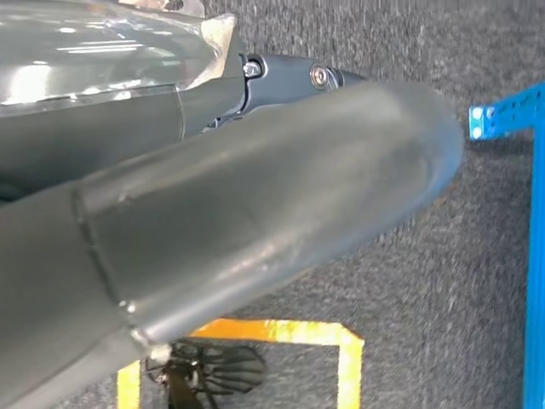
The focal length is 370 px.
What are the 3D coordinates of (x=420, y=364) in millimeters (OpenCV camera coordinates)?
(239, 258, 574)

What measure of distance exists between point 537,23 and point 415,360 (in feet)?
1.88

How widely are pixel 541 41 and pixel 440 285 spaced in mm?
420

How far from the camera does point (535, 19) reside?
1.802 ft

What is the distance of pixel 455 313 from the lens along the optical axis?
56.5cm

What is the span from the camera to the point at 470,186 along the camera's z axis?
55.1 centimetres

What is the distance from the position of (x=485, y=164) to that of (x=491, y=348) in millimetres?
298

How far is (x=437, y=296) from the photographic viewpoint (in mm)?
564

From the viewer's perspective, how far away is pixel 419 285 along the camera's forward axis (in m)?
0.56

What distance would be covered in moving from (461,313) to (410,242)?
14.4 cm

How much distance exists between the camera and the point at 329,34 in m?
0.57

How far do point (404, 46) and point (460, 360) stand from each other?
504 millimetres

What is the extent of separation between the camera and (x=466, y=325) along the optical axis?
566mm

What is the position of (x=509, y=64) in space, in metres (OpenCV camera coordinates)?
(0.377, -0.223, 0.556)

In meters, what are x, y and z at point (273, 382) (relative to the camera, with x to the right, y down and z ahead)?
(0.003, 0.292, 0.604)

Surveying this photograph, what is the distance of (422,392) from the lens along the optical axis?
22.74 inches

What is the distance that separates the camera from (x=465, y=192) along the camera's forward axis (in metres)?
0.55

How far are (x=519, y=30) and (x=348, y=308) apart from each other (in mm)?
518
